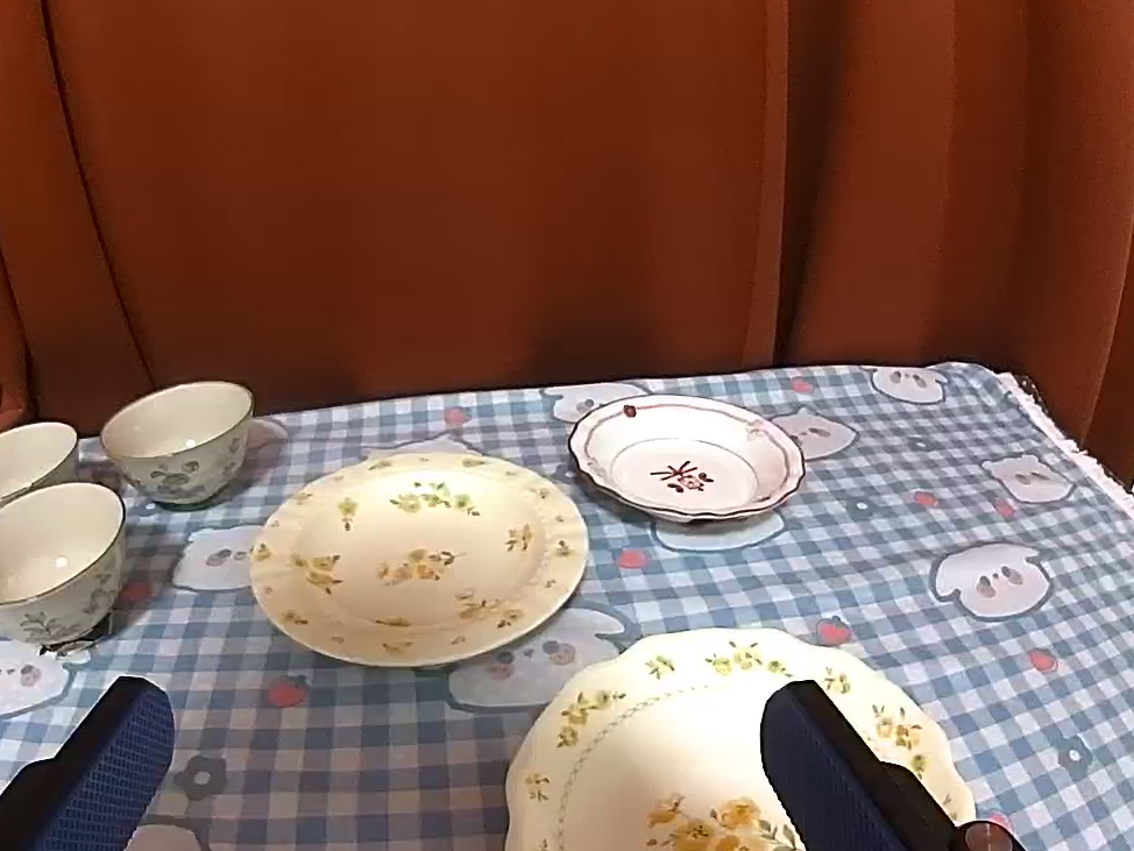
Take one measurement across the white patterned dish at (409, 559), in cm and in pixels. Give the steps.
Physical size ≈ 20.2 cm
Edges: (252, 559), (586, 559)
Size in the image = 586 - 252 = 334 px
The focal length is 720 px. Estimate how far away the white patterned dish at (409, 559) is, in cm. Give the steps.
Distance from the camera = focal length · physical size / size in the image = 720 · 20.2 / 334 = 43.5 cm
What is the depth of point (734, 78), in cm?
50.3
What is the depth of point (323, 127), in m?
0.518
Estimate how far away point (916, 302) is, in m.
0.649
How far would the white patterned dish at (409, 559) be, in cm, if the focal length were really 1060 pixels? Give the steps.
Distance from the camera = focal length · physical size / size in the image = 1060 · 20.2 / 334 = 64.1 cm
